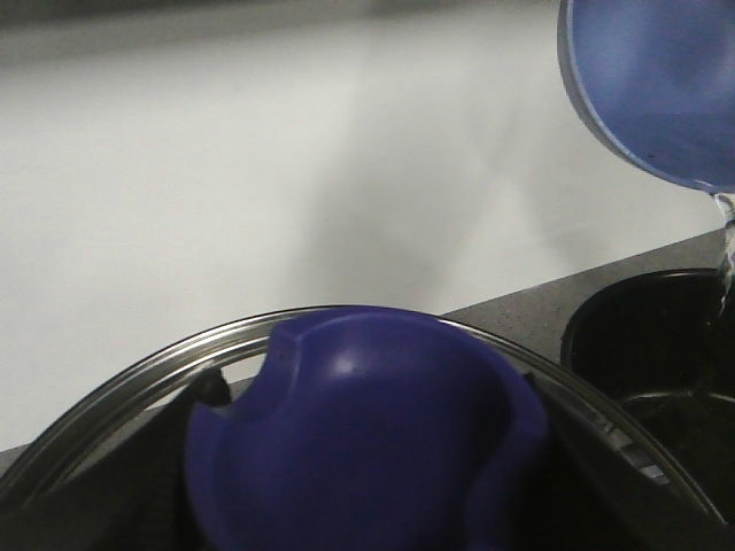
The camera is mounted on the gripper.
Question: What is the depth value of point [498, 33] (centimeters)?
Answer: around 40.1 centimeters

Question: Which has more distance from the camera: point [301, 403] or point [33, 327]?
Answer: point [33, 327]

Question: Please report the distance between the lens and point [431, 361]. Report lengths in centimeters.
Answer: around 11.5 centimeters

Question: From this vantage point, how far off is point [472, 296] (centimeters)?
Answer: around 52.4 centimeters

